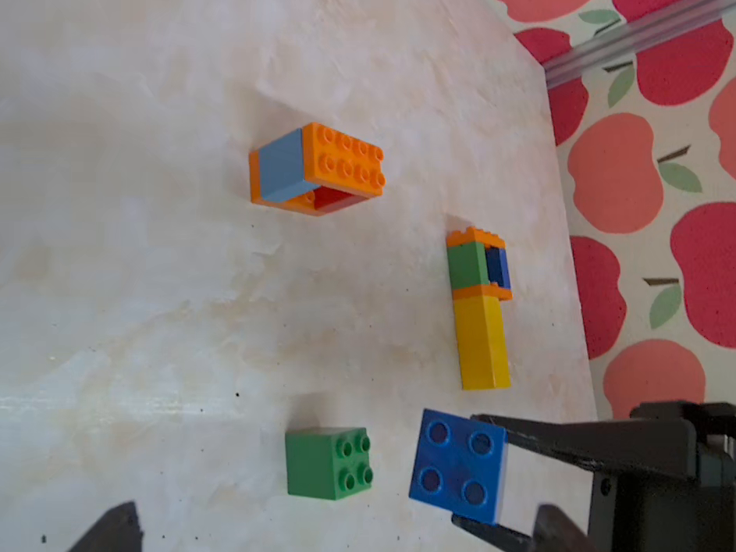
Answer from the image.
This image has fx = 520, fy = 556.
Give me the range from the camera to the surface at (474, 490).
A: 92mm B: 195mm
B
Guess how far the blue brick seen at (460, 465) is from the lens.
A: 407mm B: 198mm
B
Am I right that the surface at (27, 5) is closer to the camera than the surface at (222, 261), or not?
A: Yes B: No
A
